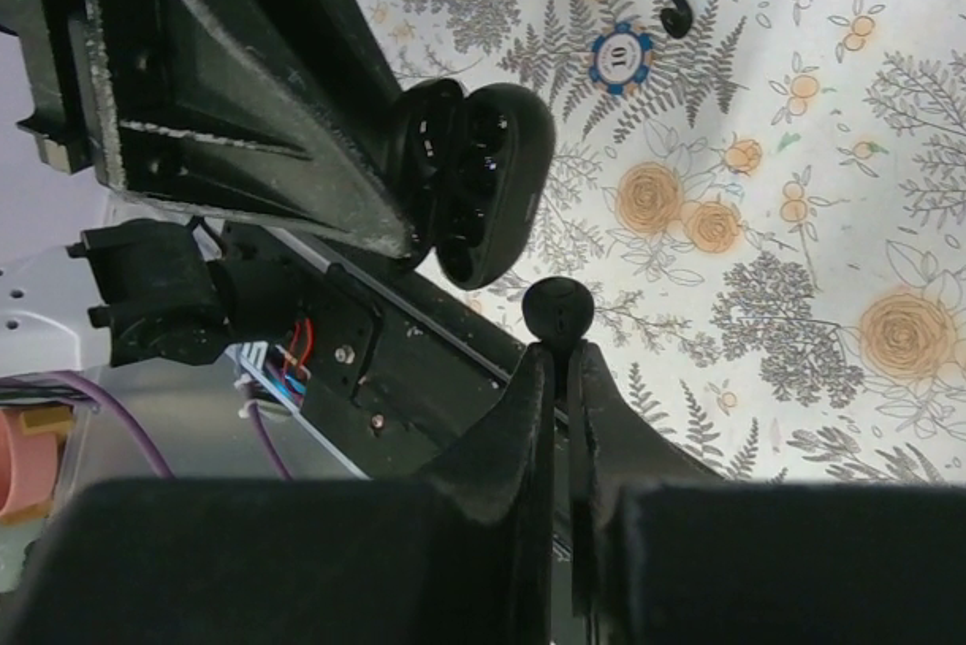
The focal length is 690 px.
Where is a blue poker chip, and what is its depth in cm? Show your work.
Pixel: (623, 46)
Edge pixels: (619, 96), (624, 23)
Apparent span = √((624 - 619)² + (96 - 23)²) = 73 px
True span ≈ 4.1 cm
Depth = focal length · true span / apparent span = 690 · 4.1 / 73 = 38.8 cm
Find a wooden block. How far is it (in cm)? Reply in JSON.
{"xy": [49, 419], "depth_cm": 75.5}
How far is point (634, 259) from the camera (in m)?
0.39
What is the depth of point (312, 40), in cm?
20.1
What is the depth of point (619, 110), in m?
0.39
